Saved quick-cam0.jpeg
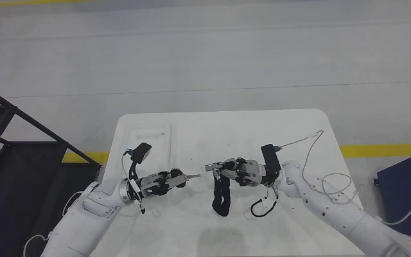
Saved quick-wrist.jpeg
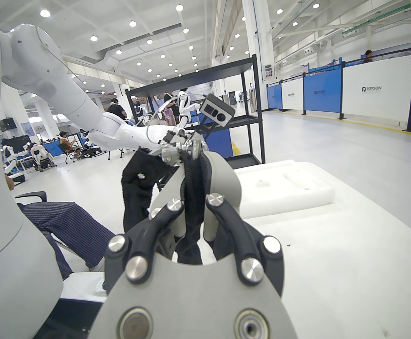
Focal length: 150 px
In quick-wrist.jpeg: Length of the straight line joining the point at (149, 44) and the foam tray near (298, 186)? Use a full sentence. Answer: The Euclidean distance from the point at (149, 44) to the foam tray near (298, 186) measures 5.91 m.
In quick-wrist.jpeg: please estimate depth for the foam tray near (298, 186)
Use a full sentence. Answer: The camera is separated from the foam tray near (298, 186) by 0.40 m.
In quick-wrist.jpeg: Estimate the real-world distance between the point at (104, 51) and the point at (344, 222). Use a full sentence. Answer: A string stretched from the point at (104, 51) to the point at (344, 222) would measure 6.14 m.
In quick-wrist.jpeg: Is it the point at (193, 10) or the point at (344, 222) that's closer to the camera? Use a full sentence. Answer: When the point at (193, 10) and the point at (344, 222) are compared by distance to the camera, the closer is the point at (344, 222).
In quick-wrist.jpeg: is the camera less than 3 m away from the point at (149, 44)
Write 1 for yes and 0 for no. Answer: 0
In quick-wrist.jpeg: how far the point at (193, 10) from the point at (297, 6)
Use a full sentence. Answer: Measured in 3D, the distance from the point at (193, 10) to the point at (297, 6) is 2.66 m.
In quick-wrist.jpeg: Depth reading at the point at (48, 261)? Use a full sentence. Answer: As far as I can tell, the point at (48, 261) is 0.30 m from the camera.
